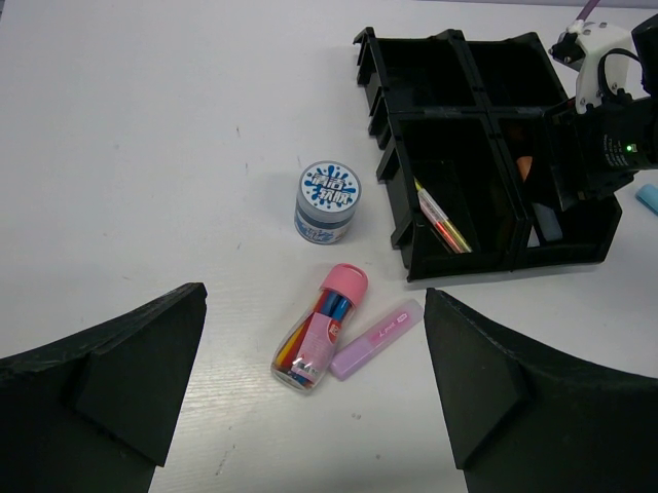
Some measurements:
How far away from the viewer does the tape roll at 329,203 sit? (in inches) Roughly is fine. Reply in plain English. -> I'd say 16 inches.
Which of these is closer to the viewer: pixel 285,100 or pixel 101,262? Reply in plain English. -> That would be pixel 101,262.
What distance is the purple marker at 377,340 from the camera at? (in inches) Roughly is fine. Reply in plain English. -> Maybe 16 inches.
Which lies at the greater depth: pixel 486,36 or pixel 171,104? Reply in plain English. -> Pixel 486,36, by depth.
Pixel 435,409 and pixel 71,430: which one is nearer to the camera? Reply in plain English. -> That's pixel 71,430.
